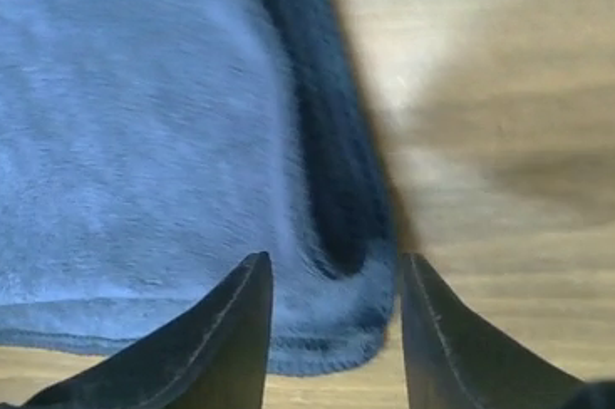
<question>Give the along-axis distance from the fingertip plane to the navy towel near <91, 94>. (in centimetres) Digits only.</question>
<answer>7.3</answer>
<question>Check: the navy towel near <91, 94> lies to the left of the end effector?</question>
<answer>Yes.</answer>
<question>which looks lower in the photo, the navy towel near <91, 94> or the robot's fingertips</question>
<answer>The robot's fingertips.</answer>
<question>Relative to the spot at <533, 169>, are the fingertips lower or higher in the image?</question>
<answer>Lower.</answer>
